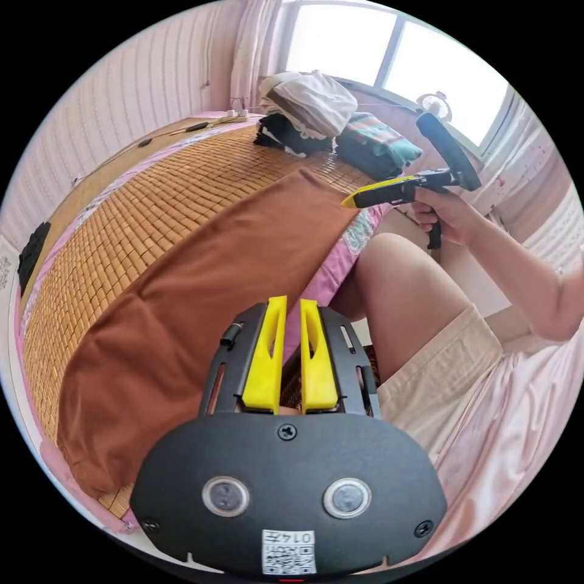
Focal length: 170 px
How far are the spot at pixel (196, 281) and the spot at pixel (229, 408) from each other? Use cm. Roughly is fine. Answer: 26 centimeters
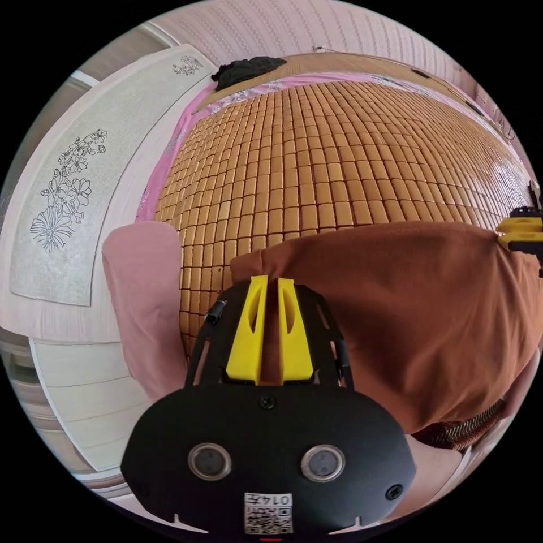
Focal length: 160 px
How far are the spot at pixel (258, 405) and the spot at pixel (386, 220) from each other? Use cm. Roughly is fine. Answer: 20 centimeters
